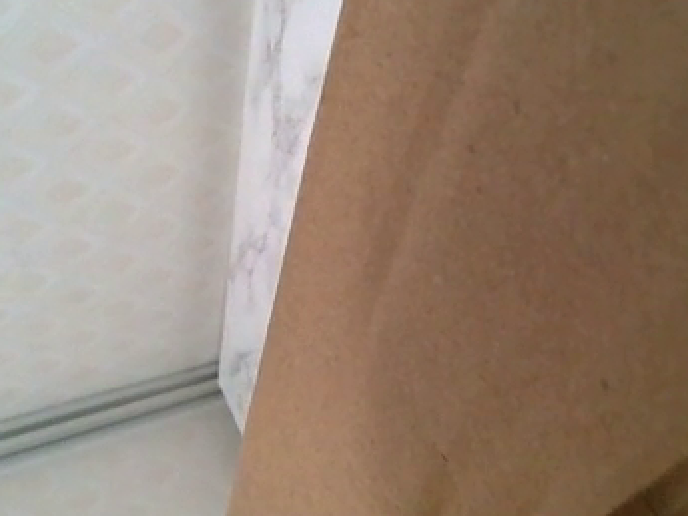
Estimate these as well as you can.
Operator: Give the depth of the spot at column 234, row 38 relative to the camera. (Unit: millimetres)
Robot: 577
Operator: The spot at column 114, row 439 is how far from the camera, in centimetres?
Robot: 83.9
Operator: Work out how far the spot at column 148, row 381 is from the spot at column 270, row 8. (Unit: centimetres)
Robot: 48.5
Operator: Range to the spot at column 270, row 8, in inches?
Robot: 19.8
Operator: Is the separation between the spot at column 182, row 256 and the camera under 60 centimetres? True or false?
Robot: false
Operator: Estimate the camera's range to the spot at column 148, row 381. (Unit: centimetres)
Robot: 85.9
